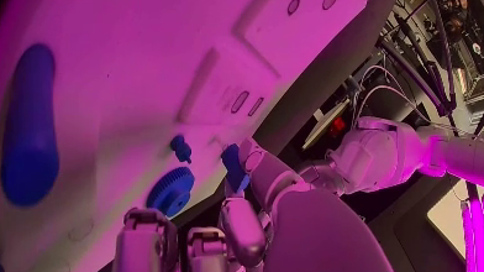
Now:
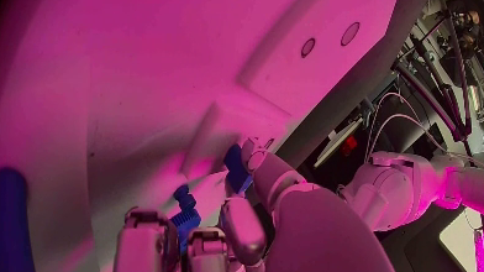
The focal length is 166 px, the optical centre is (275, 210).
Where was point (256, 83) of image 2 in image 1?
[248, 33]
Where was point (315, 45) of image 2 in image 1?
[299, 5]
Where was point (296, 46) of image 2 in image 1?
[284, 4]
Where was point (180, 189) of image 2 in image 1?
[177, 139]
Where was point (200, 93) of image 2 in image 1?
[202, 37]
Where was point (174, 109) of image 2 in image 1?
[179, 48]
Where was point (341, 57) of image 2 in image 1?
[323, 20]
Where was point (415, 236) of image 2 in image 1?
[404, 215]
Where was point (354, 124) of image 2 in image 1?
[341, 105]
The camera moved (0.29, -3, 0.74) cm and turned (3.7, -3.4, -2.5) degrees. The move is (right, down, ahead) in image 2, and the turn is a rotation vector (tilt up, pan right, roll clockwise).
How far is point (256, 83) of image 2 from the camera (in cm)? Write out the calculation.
Same point in image 1: (248, 33)
Lens distortion: too large to triangulate
Depth by eye: about 8.4 cm
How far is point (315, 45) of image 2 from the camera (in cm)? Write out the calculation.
Same point in image 1: (299, 5)
Lens distortion: too large to triangulate
Depth by eye: about 8.8 cm
